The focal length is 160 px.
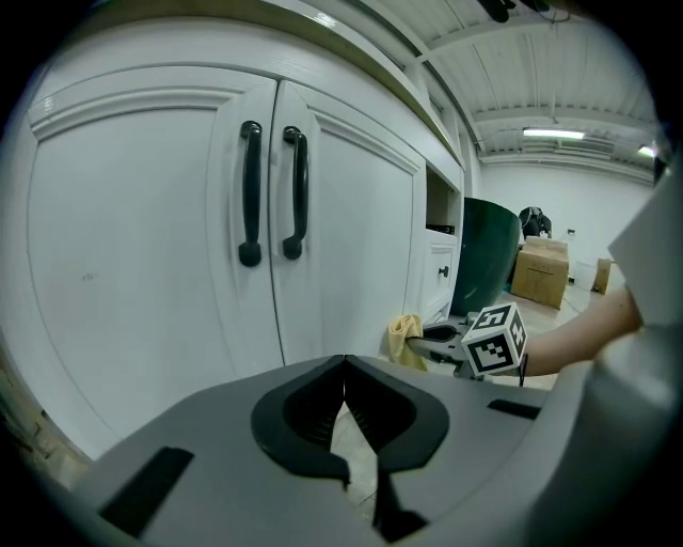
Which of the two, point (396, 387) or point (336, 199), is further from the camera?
point (336, 199)

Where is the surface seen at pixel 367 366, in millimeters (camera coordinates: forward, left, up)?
(88, -16, -56)

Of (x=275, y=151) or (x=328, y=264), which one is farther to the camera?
(x=328, y=264)

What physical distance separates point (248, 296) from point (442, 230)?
2.038ft

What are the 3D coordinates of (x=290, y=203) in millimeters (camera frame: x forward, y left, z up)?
(136, 45, 64)

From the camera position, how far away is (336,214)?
0.174m

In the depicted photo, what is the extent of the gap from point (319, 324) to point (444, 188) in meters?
0.606

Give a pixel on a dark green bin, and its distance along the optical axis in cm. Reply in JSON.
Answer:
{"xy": [485, 251], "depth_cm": 64.3}

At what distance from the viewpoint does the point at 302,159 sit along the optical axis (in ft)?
0.368

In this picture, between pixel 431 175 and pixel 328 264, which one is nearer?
pixel 328 264

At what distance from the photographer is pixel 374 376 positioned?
77 millimetres

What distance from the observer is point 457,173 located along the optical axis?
410mm

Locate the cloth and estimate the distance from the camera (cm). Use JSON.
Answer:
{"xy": [400, 332], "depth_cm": 28.0}

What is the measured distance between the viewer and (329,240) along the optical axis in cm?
17.4

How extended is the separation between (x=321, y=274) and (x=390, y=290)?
0.140m

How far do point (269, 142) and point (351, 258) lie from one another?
0.150 metres

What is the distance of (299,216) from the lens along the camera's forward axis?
0.123 meters

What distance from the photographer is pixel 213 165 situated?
92mm

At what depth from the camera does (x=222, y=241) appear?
4.33 inches
